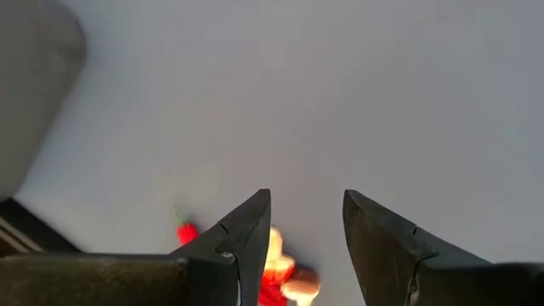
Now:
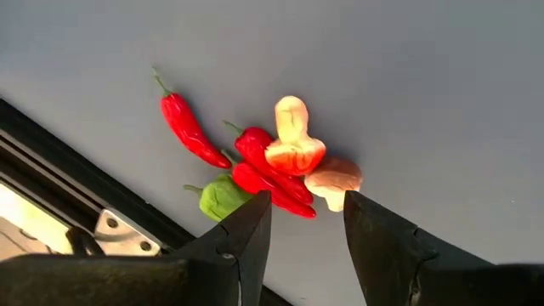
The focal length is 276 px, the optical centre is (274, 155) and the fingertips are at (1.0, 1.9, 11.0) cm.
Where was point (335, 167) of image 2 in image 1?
[302, 276]
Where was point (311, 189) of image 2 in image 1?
[286, 294]
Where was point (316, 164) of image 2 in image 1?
[288, 275]
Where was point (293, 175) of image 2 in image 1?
[273, 283]
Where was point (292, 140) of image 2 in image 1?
[272, 260]
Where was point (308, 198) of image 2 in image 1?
[283, 301]
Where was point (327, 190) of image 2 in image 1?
[298, 294]
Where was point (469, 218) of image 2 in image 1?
out of view
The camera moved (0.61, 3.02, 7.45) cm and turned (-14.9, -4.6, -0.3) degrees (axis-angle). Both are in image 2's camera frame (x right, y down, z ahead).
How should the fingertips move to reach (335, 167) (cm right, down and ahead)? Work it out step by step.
Match in image 1: (302, 276)
Lens distortion: small
With the camera's turn undone = (302, 276) rotated by (14.9, 4.6, 0.3) degrees = (321, 199)
Disparity in y = 199 − 167 = 32 px
Pixels from centre = 199 − 155 = 44 px
Depth = (focal length × move down − pixels from centre × move ahead) ÷ disparity = (276 × 3.02 − 44 × 7.45) ÷ 32 = (833.52 − 327.8) ÷ 32 = 505.72 ÷ 32 = 15.8 cm
Right of the camera = (x − centre x) × depth ÷ focal length = (335 − 274) × 15.8 ÷ 276 = 3.5 cm
Down from the camera = (y − centre y) × depth ÷ focal length = (167 − 155) × 15.8 ÷ 276 = 0.7 cm
From the fingertips = (right, down, depth) − fingertips = (3.5, 0.7, 15.8) − (1.0, 1.9, 11.0) = (2.5, -1.2, 4.8) cm
Between the fingers? no
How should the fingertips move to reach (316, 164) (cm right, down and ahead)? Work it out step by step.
Match in image 1: (288, 275)
Lens distortion: small
With the camera's turn undone = (288, 275) rotated by (14.9, 4.6, 0.3) degrees = (308, 197)
Disparity in y = 197 − 164 = 33 px
Pixels from centre = 197 − 155 = 42 px
Depth = (focal length × move down − pixels from centre × move ahead) ÷ disparity = (276 × 3.02 − 42 × 7.45) ÷ 33 = (833.52 − 312.9) ÷ 33 = 520.62 ÷ 33 = 15.8 cm
Right of the camera = (x − centre x) × depth ÷ focal length = (316 − 274) × 15.8 ÷ 276 = 2.4 cm
Down from the camera = (y − centre y) × depth ÷ focal length = (164 − 155) × 15.8 ÷ 276 = 0.5 cm
From the fingertips = (right, down, depth) − fingertips = (2.4, 0.5, 15.8) − (1.0, 1.9, 11.0) = (1.4, -1.4, 4.8) cm
Between the fingers? no
